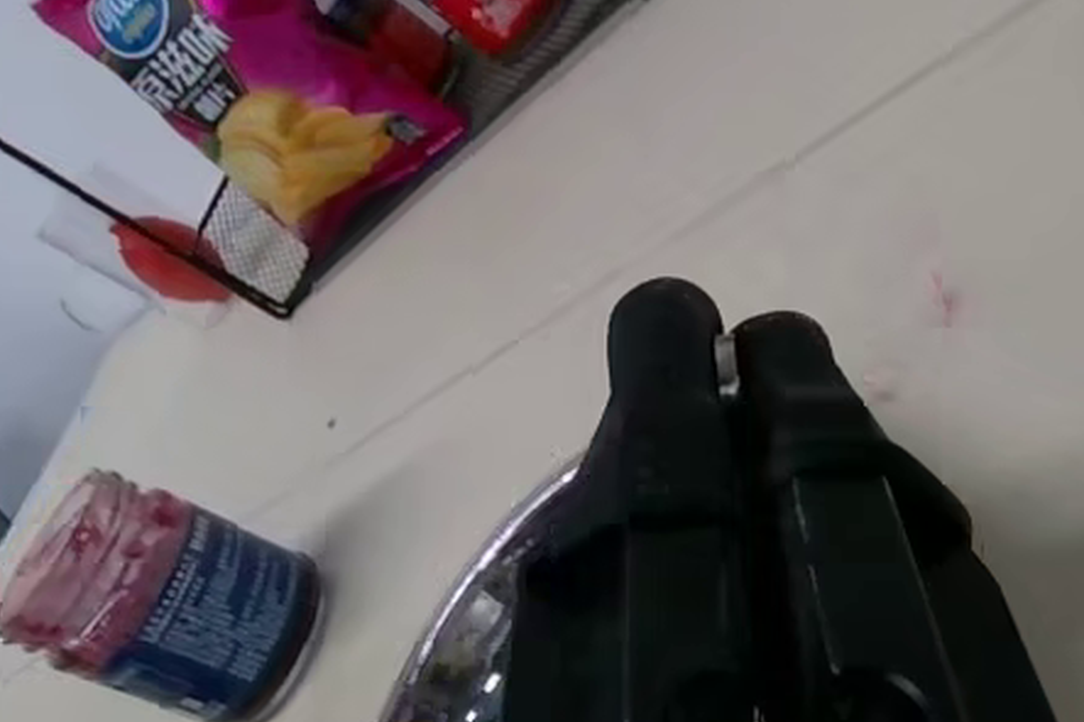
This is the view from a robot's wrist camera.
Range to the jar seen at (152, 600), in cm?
approx. 27.3 centimetres

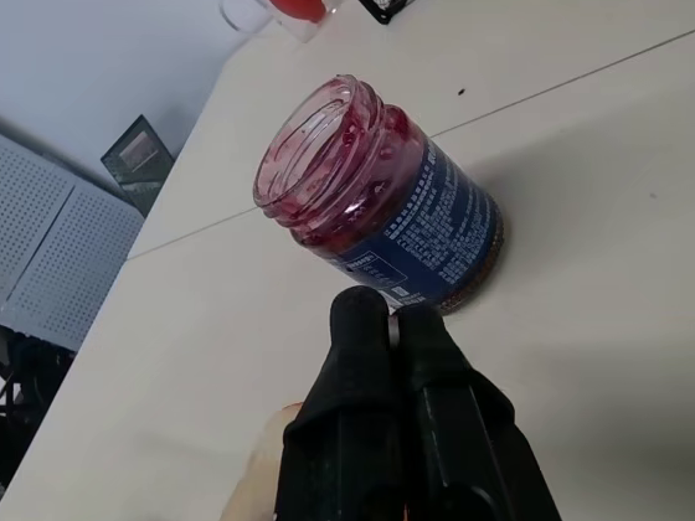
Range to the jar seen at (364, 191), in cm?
approx. 14.7 centimetres

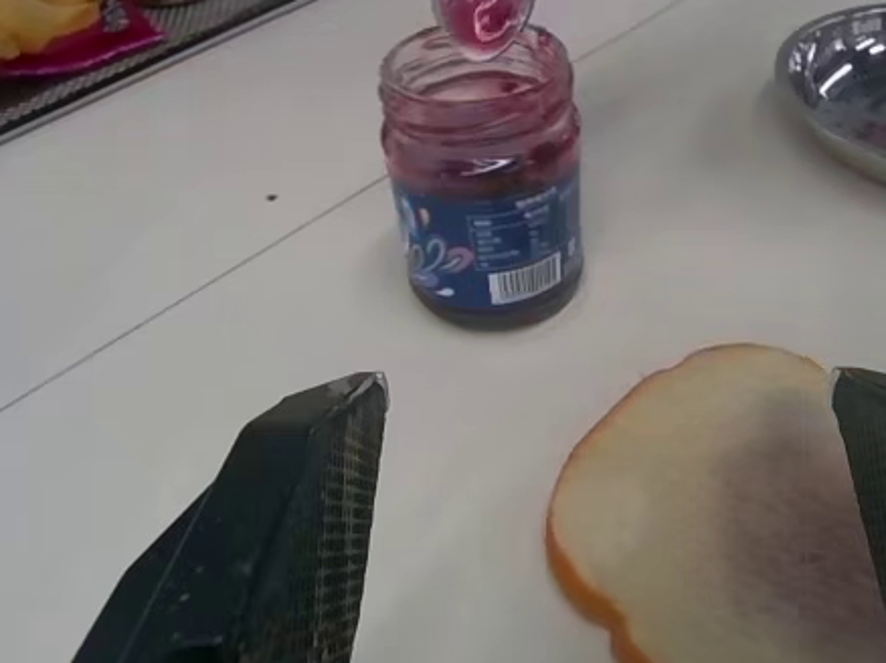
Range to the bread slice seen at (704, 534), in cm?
approx. 18.3 centimetres

